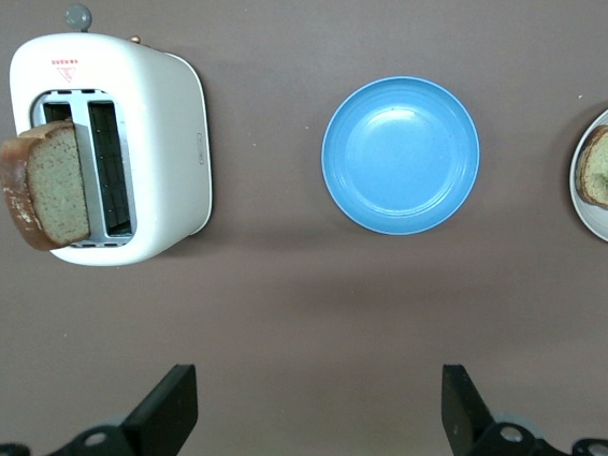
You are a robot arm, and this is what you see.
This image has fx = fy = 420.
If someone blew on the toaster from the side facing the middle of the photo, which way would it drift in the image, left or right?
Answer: Left
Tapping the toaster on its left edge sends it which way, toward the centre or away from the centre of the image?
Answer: Toward the centre
